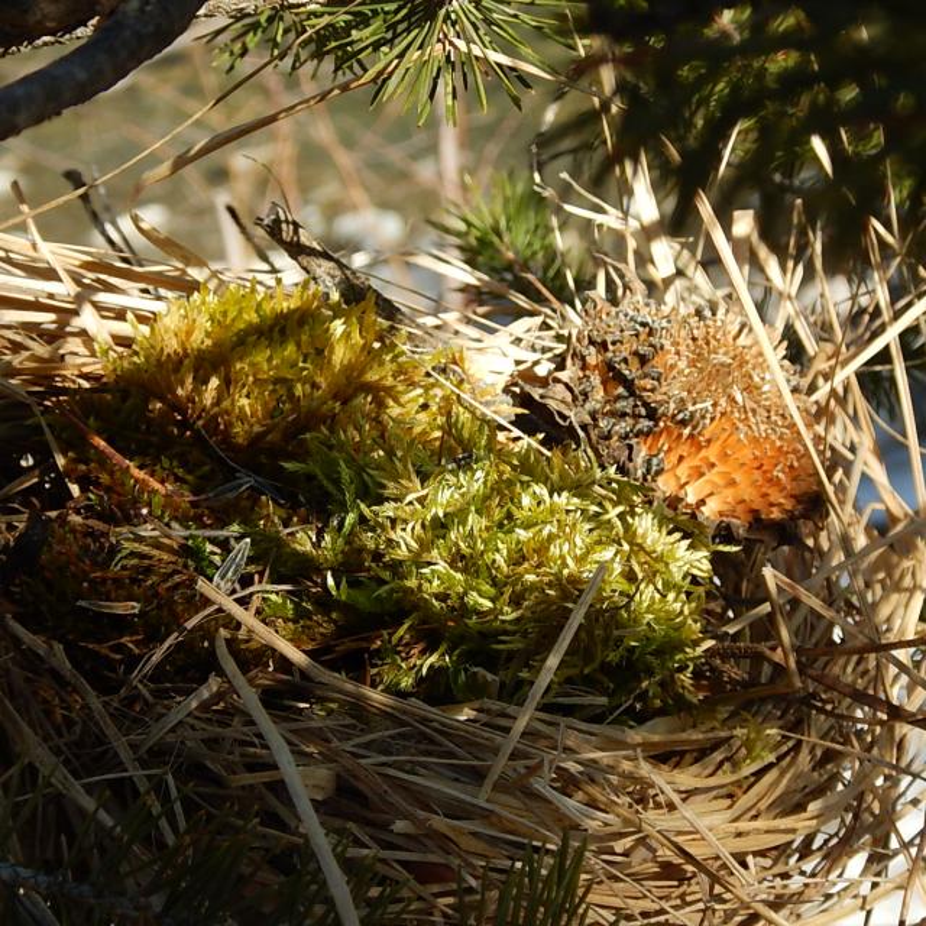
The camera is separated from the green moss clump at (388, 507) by 14.0 in.
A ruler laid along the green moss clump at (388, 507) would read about 5.1 in.
